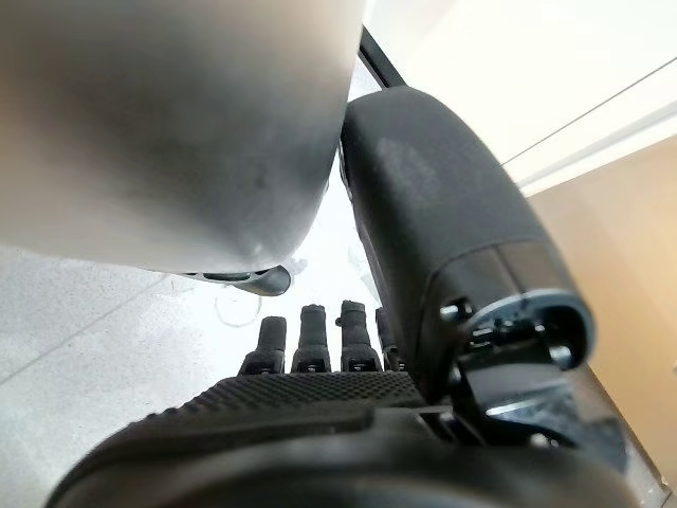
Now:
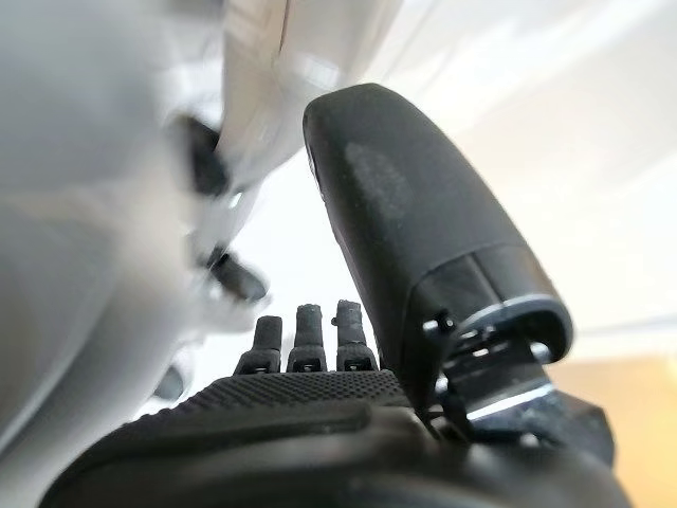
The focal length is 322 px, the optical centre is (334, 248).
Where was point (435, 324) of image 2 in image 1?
on the gripper
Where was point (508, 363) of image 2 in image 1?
on the gripper
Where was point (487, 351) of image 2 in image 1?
on the gripper
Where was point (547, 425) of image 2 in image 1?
on the gripper
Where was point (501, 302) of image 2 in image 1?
on the gripper
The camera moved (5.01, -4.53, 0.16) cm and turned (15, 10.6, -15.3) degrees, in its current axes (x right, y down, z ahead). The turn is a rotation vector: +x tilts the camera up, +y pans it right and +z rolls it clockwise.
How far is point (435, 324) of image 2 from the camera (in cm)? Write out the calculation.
In image 1: it moves with the camera, so can't triangulate
Estimated depth ≈ 4.8 cm
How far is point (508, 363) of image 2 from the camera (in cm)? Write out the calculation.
In image 1: it moves with the camera, so can't triangulate
Estimated depth ≈ 4.9 cm
